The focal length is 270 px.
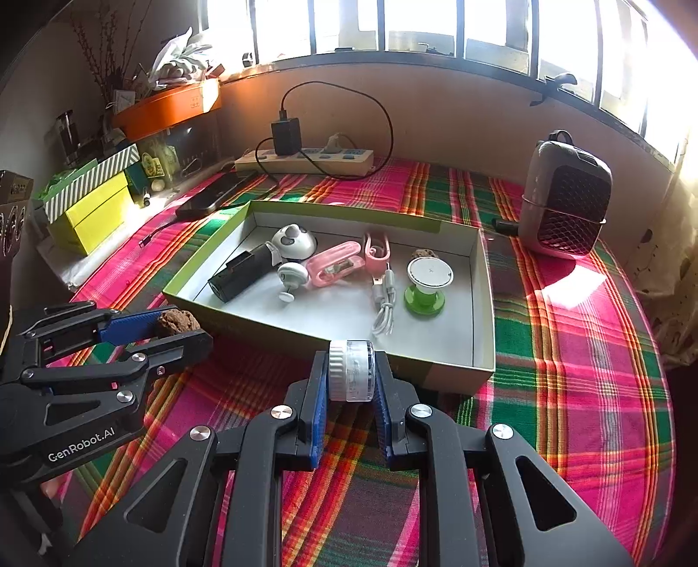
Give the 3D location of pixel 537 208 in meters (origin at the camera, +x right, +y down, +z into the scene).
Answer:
(0.198, -0.088, 0.219)

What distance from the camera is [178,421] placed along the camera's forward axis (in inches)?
5.57

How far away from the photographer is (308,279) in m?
0.214

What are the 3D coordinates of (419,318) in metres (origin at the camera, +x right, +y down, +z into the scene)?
(0.054, 0.020, 0.198)

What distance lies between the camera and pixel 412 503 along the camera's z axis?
0.110 meters

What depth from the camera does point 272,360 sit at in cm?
17.8

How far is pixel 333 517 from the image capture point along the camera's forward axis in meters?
0.106

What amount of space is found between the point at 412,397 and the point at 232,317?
0.125 m

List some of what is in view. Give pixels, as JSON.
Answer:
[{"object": "small clear jar", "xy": [351, 371]}]

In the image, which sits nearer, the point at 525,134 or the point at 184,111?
the point at 525,134

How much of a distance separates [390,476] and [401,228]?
206 mm

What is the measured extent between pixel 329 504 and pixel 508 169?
0.547 metres

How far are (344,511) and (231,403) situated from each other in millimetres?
99

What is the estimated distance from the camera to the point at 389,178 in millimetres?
393

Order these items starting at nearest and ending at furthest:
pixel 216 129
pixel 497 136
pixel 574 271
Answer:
pixel 574 271
pixel 497 136
pixel 216 129

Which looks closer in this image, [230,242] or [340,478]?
[340,478]

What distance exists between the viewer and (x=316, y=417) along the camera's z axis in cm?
7.8

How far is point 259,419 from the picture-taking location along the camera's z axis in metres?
0.073
